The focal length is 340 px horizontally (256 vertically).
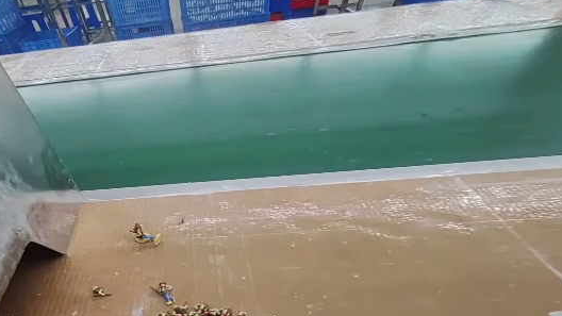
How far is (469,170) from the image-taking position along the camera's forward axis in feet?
1.729

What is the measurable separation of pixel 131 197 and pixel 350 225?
10.75 inches

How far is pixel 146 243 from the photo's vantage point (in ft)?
1.117

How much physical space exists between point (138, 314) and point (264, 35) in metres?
1.109

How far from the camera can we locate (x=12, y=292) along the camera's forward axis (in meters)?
0.263

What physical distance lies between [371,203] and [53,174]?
36.7 cm

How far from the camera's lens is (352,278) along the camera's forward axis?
0.335 m

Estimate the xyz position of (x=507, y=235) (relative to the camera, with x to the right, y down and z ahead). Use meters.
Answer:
(0.219, 0.110, 0.416)

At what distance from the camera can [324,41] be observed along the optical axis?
1078mm

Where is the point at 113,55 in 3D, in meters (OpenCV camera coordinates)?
(-0.499, -0.407, 1.036)

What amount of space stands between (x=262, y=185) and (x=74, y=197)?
24.1 centimetres

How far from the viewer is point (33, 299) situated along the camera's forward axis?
25.8 centimetres

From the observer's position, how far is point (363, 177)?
482 mm

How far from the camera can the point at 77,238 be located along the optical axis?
0.344 m

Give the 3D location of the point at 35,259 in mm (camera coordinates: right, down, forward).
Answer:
(-271, 143, 305)

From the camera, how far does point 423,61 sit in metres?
0.890

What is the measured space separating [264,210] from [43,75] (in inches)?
35.16
